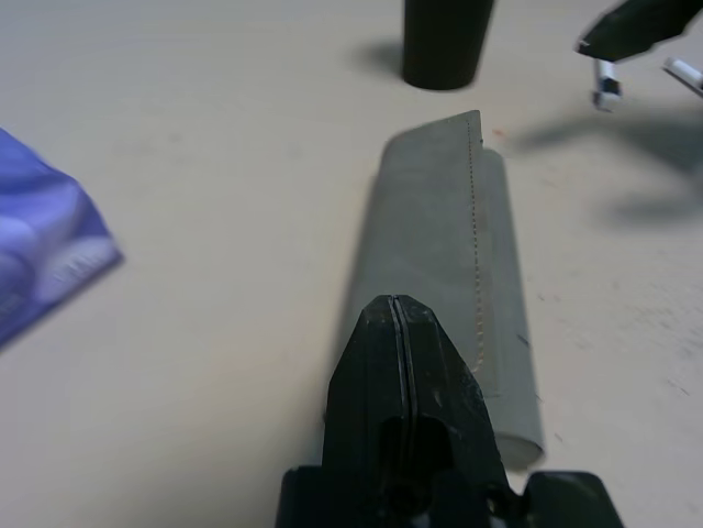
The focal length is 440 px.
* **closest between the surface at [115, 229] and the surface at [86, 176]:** The surface at [115, 229].
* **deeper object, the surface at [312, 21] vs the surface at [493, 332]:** The surface at [312, 21].
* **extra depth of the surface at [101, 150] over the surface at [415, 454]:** 0.192 metres.
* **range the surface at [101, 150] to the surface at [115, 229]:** 0.085 metres.
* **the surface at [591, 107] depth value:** 0.308 metres.
